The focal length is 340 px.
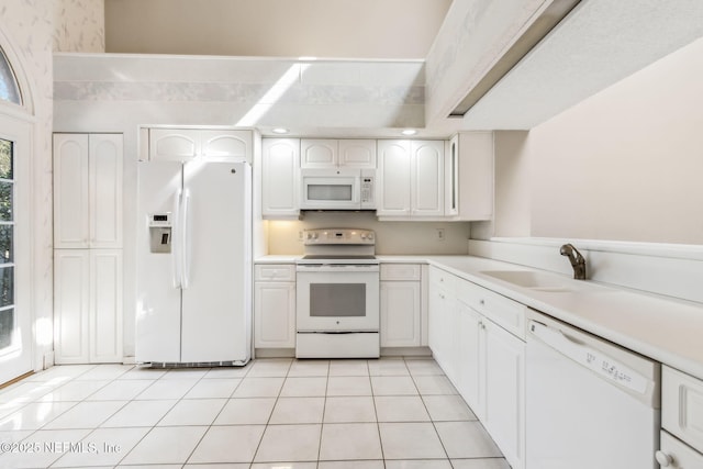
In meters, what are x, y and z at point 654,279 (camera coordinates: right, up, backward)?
(1.30, -0.19, -1.46)

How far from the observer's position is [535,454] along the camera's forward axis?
4.37 ft

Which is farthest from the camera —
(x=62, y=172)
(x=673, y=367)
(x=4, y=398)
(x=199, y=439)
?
(x=62, y=172)

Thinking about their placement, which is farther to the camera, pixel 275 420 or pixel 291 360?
pixel 291 360

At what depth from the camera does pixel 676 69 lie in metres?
2.96

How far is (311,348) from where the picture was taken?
3.08 m

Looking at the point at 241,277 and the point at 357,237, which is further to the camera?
the point at 357,237

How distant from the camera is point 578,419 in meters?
1.07

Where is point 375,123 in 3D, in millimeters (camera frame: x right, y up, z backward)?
(219, 1029, -3135)

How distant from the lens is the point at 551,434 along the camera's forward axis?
4.00 feet

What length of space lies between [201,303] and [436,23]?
12.2ft

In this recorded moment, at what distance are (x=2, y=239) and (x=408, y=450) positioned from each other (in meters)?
3.27

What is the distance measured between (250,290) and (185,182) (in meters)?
1.09

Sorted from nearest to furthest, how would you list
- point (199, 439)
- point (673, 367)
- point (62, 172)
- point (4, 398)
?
point (673, 367), point (199, 439), point (4, 398), point (62, 172)

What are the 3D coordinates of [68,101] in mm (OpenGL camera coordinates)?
(-2493, 1172, -2980)

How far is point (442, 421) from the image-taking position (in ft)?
6.85

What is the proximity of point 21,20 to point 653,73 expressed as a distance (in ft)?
17.7

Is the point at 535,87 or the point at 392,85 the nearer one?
the point at 535,87

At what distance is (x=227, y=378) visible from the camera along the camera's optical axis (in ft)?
8.95

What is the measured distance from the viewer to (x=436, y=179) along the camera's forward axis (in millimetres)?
3410

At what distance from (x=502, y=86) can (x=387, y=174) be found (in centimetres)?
143

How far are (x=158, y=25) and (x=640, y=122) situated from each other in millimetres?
4979

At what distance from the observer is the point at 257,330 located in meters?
3.11
